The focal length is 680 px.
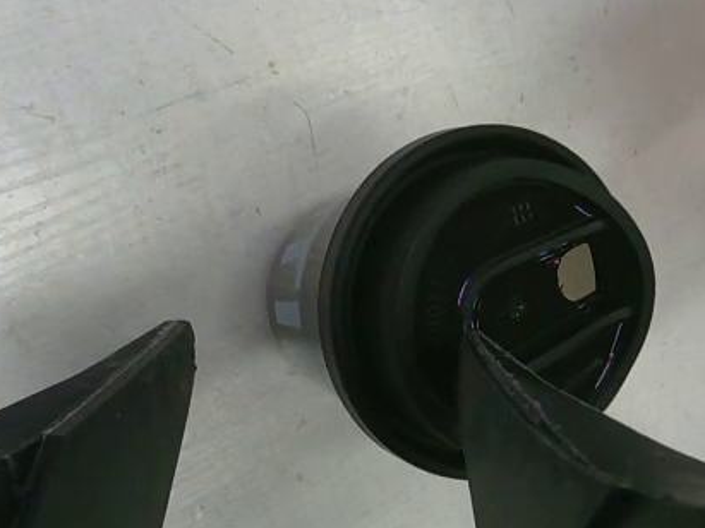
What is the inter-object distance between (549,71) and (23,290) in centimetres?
23.3

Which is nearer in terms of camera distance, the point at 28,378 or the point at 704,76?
the point at 28,378

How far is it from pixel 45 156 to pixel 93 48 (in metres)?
0.039

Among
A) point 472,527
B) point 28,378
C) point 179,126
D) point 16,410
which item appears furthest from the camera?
point 472,527

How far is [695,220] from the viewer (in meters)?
0.340

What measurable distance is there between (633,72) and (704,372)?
15.4cm

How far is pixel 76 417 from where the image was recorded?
3.58 inches

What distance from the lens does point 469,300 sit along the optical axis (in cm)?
15.0

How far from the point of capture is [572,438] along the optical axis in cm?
8.6

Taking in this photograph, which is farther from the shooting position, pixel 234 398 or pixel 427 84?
pixel 427 84

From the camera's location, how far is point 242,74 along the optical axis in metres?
0.241

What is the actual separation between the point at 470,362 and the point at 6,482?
0.085 metres

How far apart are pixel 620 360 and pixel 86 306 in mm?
160

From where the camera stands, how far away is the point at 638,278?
17.4cm

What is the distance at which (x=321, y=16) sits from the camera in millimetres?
255

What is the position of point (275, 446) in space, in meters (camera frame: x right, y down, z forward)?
(-0.028, 0.065, 0.242)

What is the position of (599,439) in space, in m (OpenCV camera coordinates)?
(0.031, 0.022, 0.086)

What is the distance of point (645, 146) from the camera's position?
1.073 feet

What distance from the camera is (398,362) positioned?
0.474 feet

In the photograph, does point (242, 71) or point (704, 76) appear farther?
point (704, 76)

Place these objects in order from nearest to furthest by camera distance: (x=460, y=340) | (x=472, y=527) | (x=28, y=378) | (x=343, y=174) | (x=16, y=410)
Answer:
(x=16, y=410) → (x=460, y=340) → (x=28, y=378) → (x=343, y=174) → (x=472, y=527)

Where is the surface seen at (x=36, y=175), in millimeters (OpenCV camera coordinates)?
(-100, -28, 211)

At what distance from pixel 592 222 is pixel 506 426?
0.081 meters
